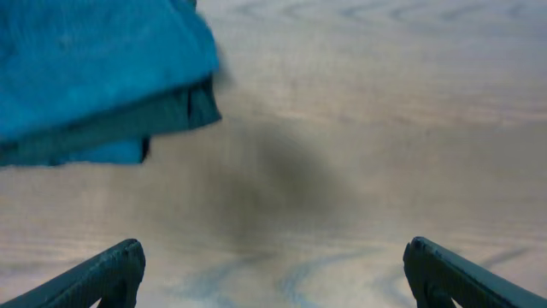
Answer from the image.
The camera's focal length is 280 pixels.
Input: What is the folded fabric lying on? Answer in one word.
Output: Wood
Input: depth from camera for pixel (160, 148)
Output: 37.4 cm.
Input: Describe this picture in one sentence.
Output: A folded stack of blue and dark green fabric lies on a wood-grain surface at the upper left, with the two dark tips of a gripper showing at the bottom corners.
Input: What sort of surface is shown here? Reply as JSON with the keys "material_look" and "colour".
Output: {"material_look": "wood grain", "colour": "greyish brown"}
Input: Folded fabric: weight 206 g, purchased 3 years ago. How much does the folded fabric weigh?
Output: 206 g
